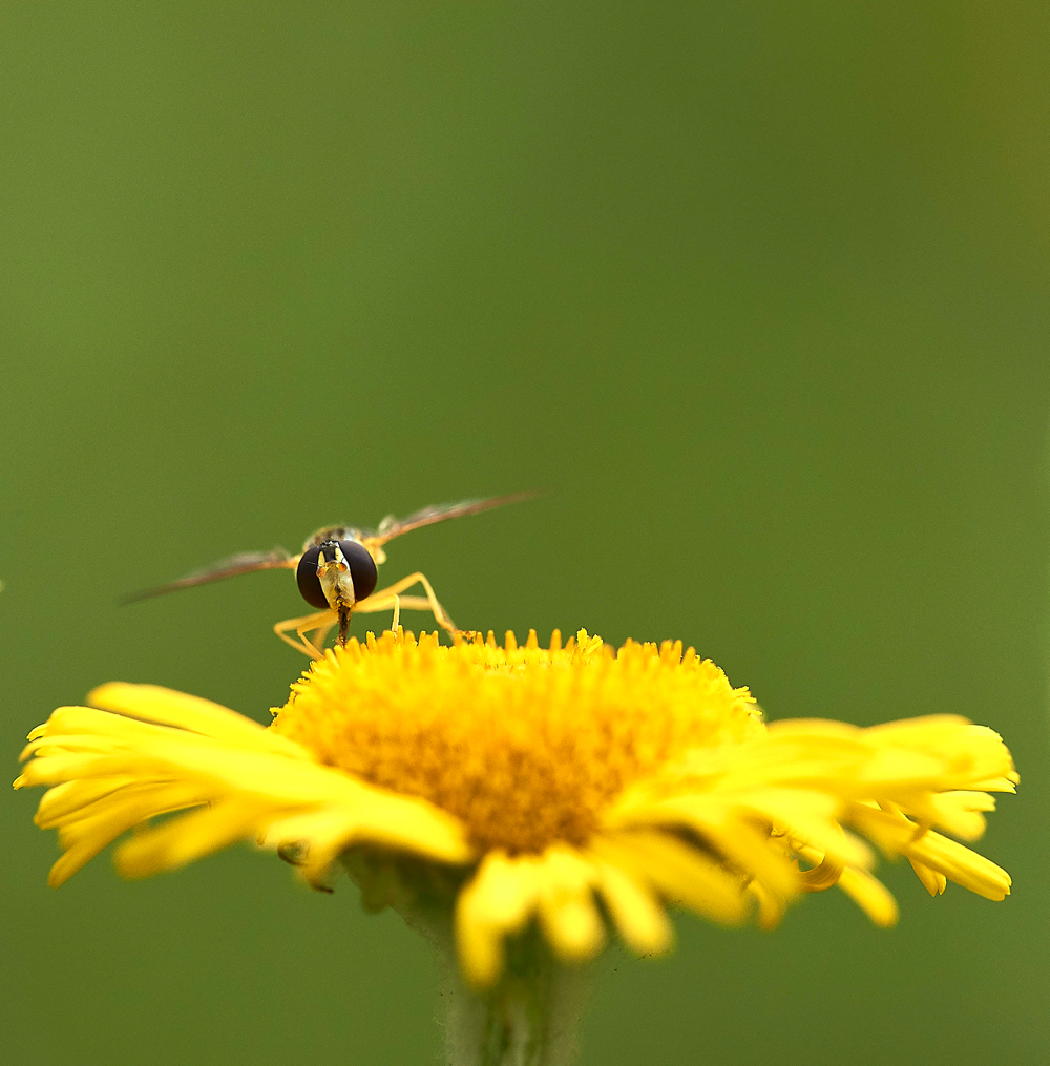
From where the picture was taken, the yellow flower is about 0.051 m away.
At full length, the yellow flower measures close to 0.027 m.
